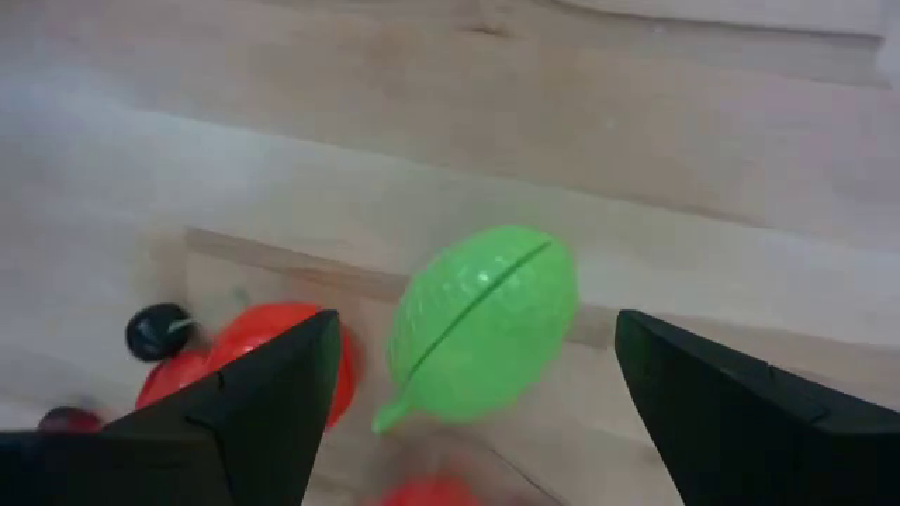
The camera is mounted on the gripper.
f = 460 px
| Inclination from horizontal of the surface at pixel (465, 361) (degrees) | 12 |
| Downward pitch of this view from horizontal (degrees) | 69 |
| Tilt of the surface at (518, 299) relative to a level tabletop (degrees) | 31 |
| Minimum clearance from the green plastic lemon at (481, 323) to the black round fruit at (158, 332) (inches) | 3.8 |
